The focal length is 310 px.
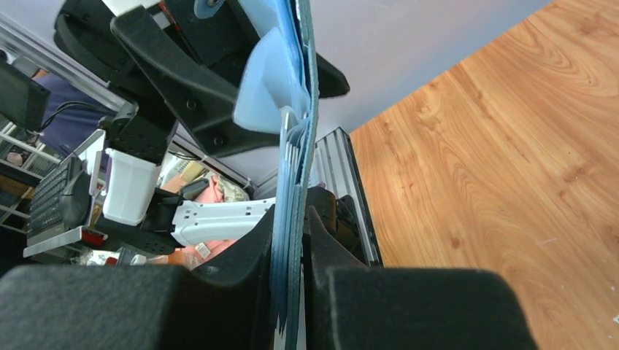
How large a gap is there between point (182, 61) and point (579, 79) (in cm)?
53.8

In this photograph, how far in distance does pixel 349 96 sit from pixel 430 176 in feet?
0.896

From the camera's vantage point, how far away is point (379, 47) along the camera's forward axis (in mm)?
623

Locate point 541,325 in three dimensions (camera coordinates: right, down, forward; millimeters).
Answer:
(255, 166, 337)

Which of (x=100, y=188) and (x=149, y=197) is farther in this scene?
(x=100, y=188)

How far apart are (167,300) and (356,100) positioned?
27.97 inches

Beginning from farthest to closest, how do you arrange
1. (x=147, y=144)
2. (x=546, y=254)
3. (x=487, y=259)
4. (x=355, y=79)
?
(x=355, y=79)
(x=487, y=259)
(x=546, y=254)
(x=147, y=144)

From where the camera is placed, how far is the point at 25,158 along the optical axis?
11.226 ft

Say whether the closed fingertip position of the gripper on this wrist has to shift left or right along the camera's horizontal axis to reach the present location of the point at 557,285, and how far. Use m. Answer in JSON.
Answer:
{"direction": "right", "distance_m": 0.285}

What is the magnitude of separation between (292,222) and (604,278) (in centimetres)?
40.1

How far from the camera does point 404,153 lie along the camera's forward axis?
58.9cm

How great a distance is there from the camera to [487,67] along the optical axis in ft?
1.849

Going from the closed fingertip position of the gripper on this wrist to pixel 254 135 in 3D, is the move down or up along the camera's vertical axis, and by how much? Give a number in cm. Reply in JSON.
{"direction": "up", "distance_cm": 4.2}

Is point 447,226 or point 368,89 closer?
point 447,226

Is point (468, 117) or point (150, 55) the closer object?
point (150, 55)

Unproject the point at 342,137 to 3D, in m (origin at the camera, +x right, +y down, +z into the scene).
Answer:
(0.085, -0.084, 0.741)

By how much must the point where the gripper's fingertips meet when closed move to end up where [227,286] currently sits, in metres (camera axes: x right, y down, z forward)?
(-0.006, -0.002, -0.100)

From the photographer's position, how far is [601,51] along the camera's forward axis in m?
0.446

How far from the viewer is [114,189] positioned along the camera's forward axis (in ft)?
1.342

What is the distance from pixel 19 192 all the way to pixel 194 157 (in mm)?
4264

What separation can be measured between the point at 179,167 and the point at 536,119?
762 mm

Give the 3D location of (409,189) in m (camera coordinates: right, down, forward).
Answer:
(0.177, 0.028, 0.541)

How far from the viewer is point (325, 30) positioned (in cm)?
59.5

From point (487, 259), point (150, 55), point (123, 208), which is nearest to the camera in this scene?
point (150, 55)

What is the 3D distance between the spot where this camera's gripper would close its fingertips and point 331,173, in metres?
0.553

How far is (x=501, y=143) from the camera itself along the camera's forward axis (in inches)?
18.65

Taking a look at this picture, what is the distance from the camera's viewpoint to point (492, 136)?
0.489m
